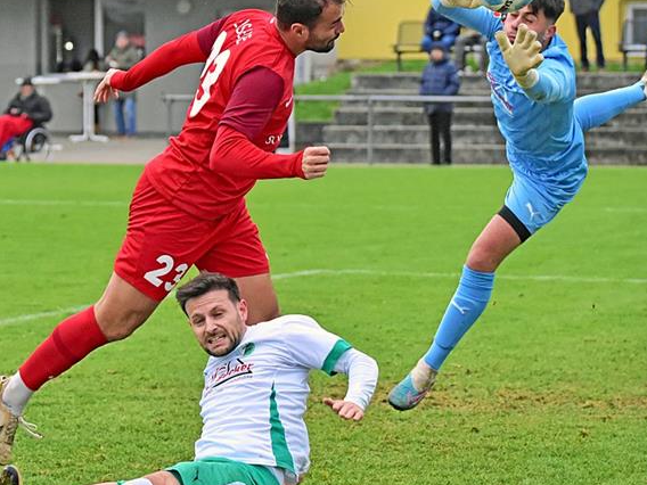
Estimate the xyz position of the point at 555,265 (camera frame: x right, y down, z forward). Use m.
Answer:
(1.99, 0.20, 11.76)

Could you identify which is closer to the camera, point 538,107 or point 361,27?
point 538,107

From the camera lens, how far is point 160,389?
7343 millimetres

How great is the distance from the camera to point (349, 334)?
883cm

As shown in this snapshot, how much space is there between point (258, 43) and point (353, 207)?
10419 mm

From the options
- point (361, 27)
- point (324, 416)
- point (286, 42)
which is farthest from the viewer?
point (361, 27)

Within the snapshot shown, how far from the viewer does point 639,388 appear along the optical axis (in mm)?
7326

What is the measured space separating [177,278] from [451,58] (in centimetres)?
1999

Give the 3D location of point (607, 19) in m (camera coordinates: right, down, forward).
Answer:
(6.38, -5.00, 30.66)

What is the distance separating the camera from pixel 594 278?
11.1 m

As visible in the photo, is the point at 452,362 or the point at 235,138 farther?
the point at 452,362

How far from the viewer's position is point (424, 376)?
6.53 metres

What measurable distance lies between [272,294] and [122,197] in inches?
454

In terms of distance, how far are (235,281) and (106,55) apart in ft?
97.0

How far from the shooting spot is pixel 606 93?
6.99 meters

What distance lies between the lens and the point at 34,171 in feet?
68.8

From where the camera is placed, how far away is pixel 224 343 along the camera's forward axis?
16.0ft

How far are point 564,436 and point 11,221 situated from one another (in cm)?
972

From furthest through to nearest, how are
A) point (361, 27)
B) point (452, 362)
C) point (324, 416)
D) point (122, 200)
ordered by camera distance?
point (361, 27) → point (122, 200) → point (452, 362) → point (324, 416)

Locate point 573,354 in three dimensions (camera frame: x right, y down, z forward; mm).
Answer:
(1497, 672, 8206)

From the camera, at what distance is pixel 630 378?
7.56m

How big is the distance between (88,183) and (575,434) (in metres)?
13.6

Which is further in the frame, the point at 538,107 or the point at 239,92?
the point at 538,107
